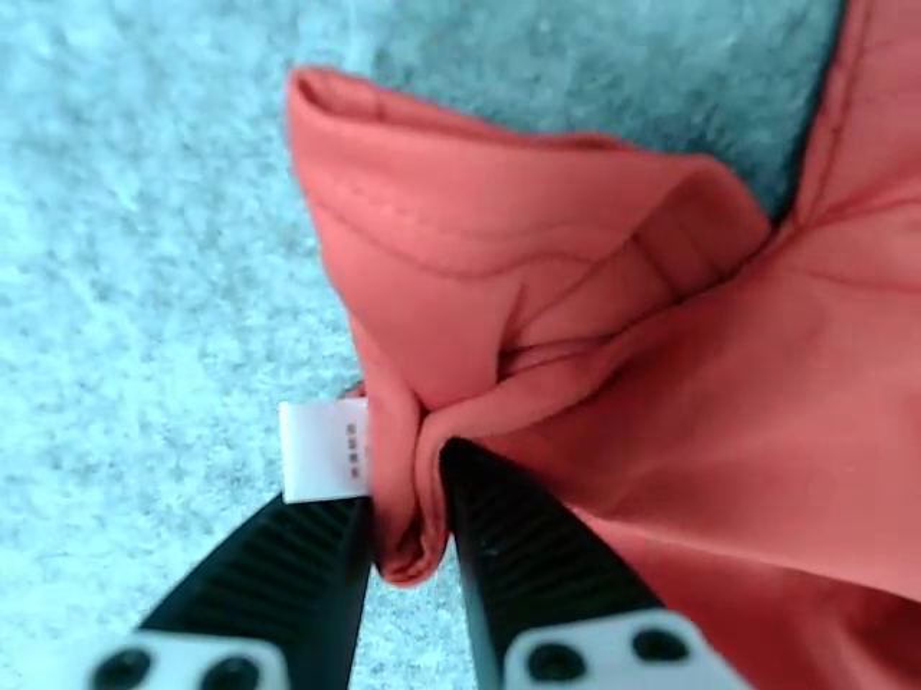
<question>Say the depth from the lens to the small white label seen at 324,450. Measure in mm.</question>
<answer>110</answer>
